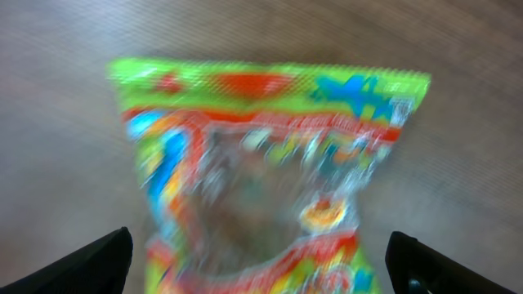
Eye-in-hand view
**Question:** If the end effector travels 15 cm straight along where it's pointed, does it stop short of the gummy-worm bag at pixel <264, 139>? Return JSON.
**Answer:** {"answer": false}

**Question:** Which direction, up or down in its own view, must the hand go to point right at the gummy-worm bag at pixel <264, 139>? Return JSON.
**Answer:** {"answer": "up"}

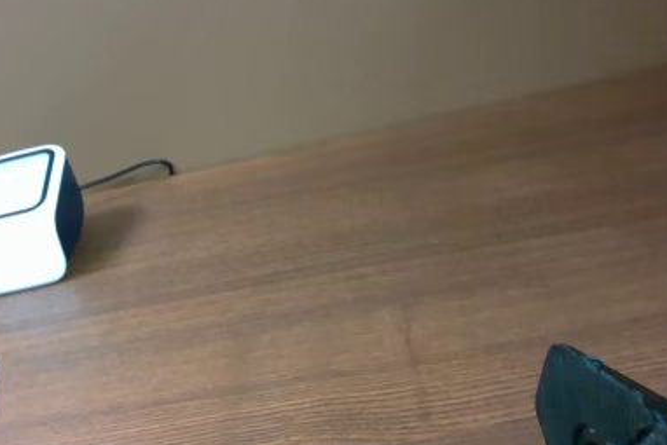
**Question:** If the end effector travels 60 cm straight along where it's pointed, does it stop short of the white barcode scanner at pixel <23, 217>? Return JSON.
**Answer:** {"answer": false}

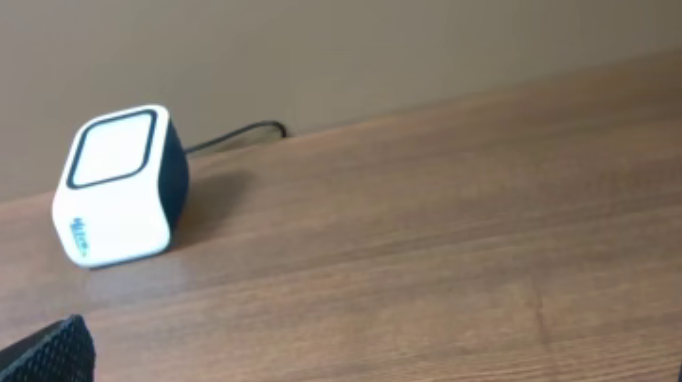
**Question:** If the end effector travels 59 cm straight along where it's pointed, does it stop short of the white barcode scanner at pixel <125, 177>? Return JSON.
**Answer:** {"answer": false}

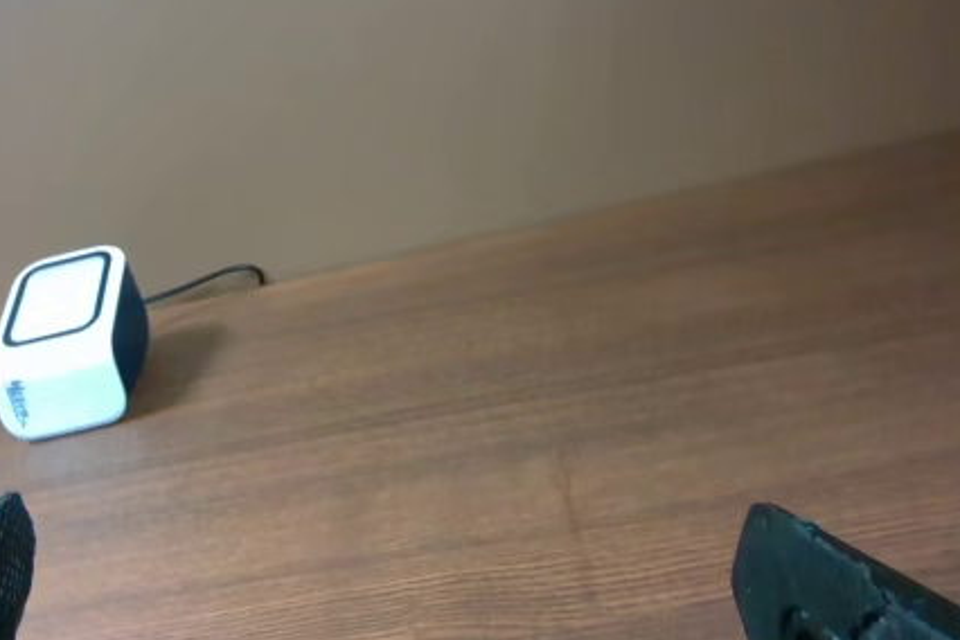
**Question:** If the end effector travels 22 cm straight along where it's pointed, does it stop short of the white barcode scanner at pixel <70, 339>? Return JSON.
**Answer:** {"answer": true}

